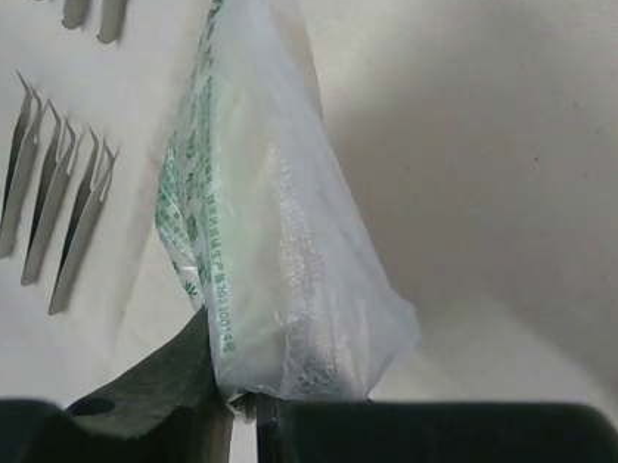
Give me the range from the camera to the point at (196, 161). Reply in plain English. -> Approximately 10.3 cm.
What depth does the camera see the point at (61, 62) at? Reply in plain English. -> The camera is 25.5 cm from the point at (61, 62).
Who is nearer to the camera, the point at (415, 90) or the green-white packet seen at (257, 229)? Reply in plain English. -> It looks like the green-white packet seen at (257, 229) is nearer.
Is it the point at (434, 390) or the point at (298, 294) that's farther from the camera? Reply in plain English. -> My answer is the point at (434, 390).
Next, the distance between the point at (298, 294) and the point at (61, 62). Reply in plain English. -> About 21.5 cm.
